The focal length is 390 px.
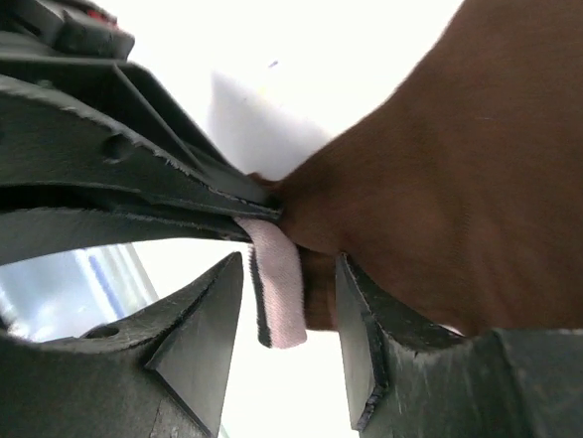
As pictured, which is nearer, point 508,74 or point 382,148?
point 508,74

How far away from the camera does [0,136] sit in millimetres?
72

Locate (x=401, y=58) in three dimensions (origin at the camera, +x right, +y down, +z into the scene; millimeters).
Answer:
(35, -51, 121)

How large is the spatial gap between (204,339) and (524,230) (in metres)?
0.10

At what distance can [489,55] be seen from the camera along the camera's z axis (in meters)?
0.11

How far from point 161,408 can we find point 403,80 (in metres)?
0.11

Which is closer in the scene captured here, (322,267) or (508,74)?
(508,74)

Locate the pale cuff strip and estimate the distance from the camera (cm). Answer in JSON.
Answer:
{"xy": [280, 296], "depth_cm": 16.6}

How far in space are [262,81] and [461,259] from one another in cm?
10.3

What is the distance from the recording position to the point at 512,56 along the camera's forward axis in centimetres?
10.3

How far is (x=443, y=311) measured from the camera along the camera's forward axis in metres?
0.14

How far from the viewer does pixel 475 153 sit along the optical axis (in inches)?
4.68

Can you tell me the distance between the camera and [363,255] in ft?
0.49

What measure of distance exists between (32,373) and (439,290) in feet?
0.42

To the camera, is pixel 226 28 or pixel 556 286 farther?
pixel 226 28

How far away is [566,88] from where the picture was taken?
0.10 meters

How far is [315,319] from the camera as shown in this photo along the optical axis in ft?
0.58

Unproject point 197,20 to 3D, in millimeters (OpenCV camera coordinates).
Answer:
(-41, -86, 169)
